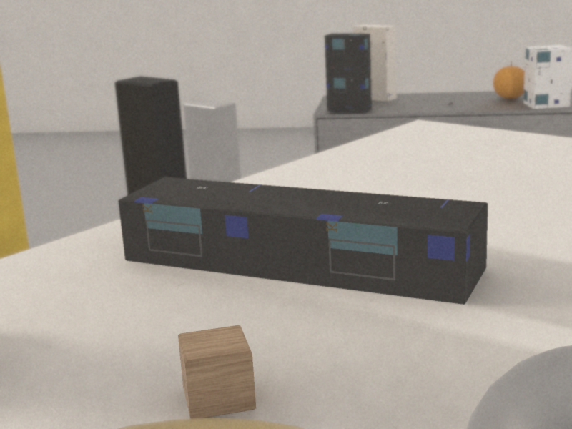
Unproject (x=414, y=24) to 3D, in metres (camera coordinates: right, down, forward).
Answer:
(0.573, -0.847, 3.733)

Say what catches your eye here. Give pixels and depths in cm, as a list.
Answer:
- box (310, 236): 41.7 cm

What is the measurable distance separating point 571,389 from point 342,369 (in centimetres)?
15.4

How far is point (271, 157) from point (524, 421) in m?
3.243

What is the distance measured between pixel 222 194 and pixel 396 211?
0.101 metres

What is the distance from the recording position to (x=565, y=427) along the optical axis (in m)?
0.190

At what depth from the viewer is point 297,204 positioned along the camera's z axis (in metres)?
0.435

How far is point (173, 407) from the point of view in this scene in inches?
12.61

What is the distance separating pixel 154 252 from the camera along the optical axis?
0.462 metres

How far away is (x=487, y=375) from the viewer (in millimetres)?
331

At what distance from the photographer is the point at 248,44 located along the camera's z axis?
386.5cm

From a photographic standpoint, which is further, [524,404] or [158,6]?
[158,6]

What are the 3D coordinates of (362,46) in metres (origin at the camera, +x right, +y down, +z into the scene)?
(0.162, -0.356, 1.778)

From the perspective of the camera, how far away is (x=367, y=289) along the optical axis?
41.3 cm

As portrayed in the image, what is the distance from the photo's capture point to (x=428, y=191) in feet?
1.867

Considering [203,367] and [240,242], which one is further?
[240,242]

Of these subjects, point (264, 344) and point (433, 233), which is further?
point (433, 233)

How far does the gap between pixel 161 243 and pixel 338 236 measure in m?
0.105
